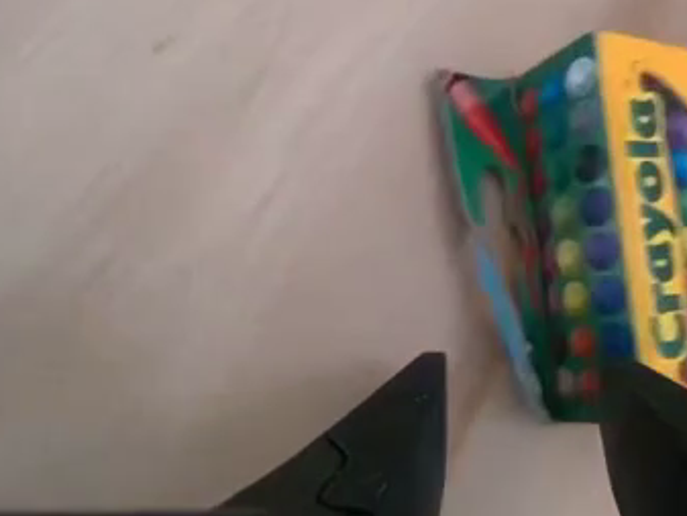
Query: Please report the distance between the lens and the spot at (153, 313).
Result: Depth: 10.2 centimeters.
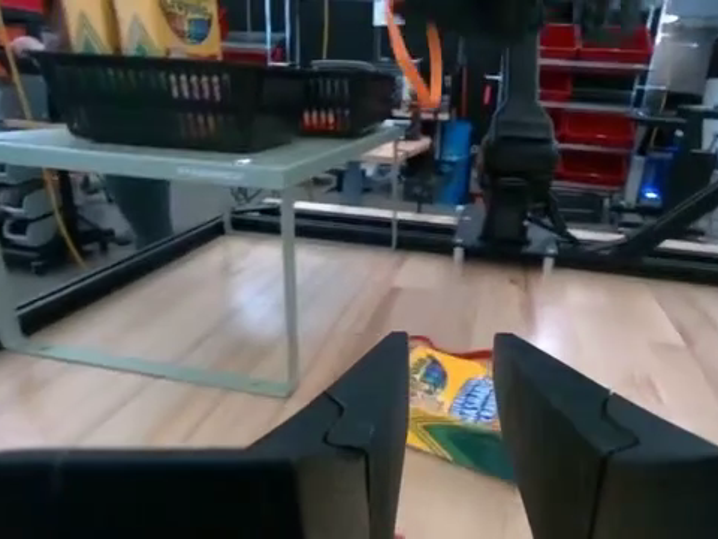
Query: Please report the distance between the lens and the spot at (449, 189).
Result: Depth: 342.4 centimeters.
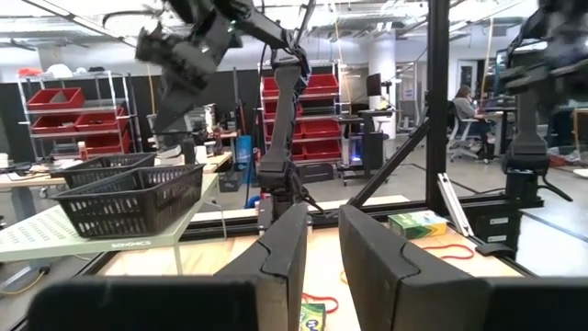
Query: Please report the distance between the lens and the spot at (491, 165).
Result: Depth: 403.6 centimeters.
